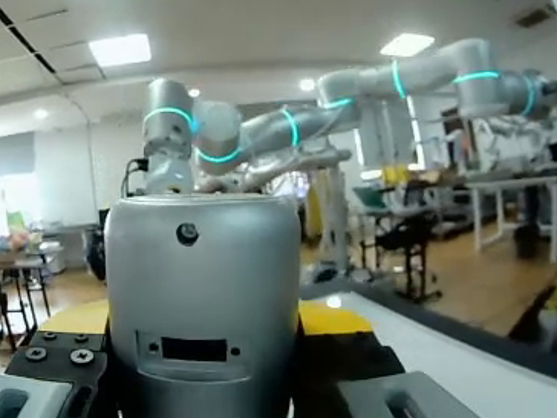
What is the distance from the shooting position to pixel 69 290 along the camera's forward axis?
11.262 feet

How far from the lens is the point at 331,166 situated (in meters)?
2.22

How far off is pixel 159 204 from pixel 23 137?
5.43 metres

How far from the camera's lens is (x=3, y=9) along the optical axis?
4.609 feet

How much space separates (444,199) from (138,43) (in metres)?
4.72

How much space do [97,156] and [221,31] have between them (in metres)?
2.76

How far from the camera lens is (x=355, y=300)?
73.9 cm

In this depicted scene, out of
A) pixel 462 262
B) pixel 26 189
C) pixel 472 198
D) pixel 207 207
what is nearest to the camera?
pixel 207 207

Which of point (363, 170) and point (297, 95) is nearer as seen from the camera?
point (363, 170)

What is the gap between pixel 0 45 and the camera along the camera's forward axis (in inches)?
71.61

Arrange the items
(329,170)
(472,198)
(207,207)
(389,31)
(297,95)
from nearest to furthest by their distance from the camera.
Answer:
(207,207) → (329,170) → (389,31) → (472,198) → (297,95)

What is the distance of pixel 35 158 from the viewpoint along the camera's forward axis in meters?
3.87

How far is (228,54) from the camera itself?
348.4 cm

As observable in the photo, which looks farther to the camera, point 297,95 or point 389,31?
point 297,95

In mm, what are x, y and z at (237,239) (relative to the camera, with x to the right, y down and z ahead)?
(-9, 7, 70)

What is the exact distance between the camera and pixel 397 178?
4536 millimetres

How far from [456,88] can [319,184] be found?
1.92m

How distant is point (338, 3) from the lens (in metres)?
2.66

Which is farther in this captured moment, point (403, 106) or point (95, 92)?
point (403, 106)

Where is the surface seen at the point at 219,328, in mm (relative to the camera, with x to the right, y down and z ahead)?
(-13, 28, 72)

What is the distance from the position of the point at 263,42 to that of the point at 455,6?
2.36 meters

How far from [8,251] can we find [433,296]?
307.5cm

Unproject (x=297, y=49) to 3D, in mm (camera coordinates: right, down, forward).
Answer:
(300, -1934, 3665)
